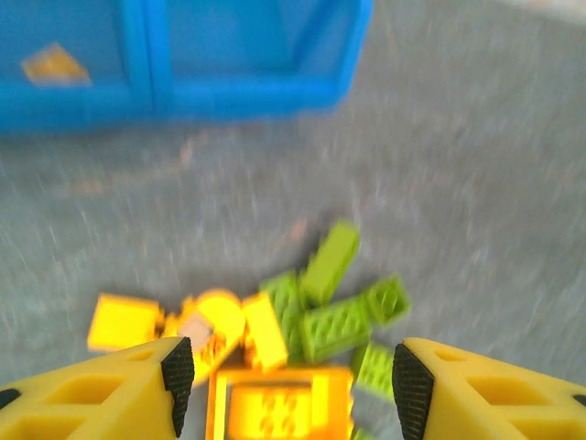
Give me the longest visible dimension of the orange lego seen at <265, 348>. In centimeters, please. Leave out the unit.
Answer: 5.1
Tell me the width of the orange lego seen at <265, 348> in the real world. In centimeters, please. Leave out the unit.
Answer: 2.5
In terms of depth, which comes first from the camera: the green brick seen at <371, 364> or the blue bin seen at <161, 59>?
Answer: blue bin
